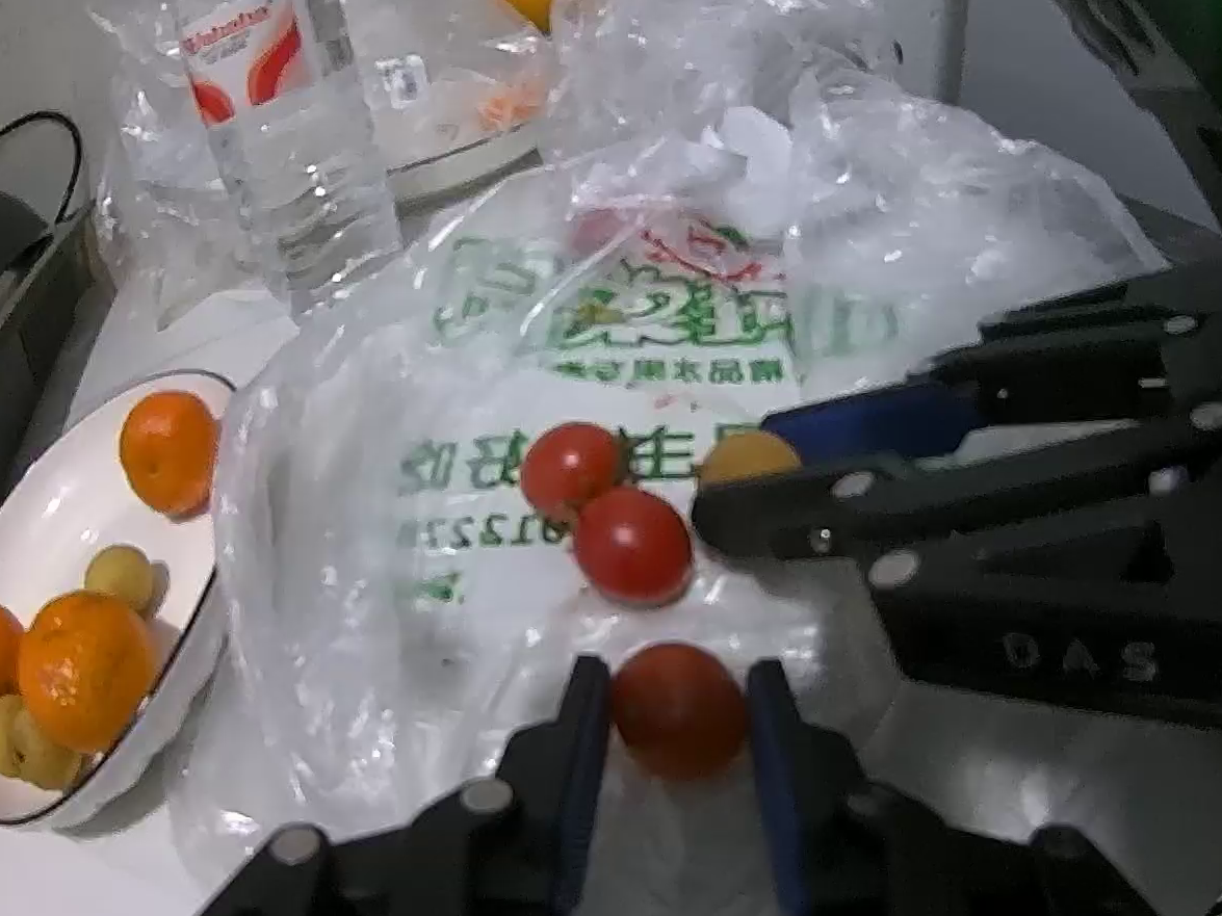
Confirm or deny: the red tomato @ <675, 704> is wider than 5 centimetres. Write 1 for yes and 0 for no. 0
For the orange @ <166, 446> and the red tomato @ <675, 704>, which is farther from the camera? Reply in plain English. The orange lies farther out.
